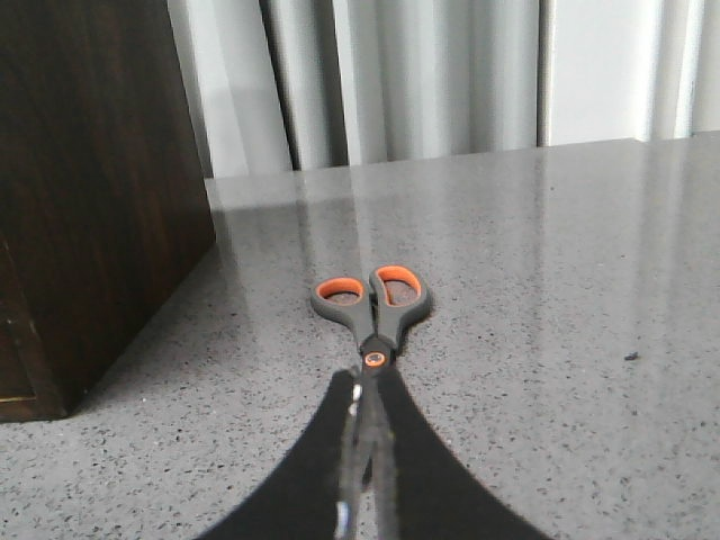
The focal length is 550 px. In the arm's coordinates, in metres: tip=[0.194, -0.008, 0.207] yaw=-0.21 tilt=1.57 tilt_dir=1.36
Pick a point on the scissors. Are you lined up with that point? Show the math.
Scissors: at (374, 324)
Going straight down, the gripper lands: below the picture
Offset right in the picture ~ -0.003 m
Offset up in the picture ~ 0.196 m
Picture right, in the arm's axes = (cos(yaw), sin(yaw)) = (cos(-0.21), sin(-0.21)) = (0.978, -0.208)
Picture up, in the arm's axes = (-sin(yaw), cos(yaw)) = (0.208, 0.978)
Move = offset right * picture right + offset up * picture up = -0.003 * (0.978, -0.208) + 0.196 * (0.208, 0.978) = (0.038, 0.192) m
New position = tip + move = (0.194, -0.008) + (0.038, 0.192) = (0.232, 0.184) m
Distance to move = sqrt(0.038**2 + 0.192**2) = 0.196 m
Lined up (within 0.02 m)? 0.196 >= 0.02, so no
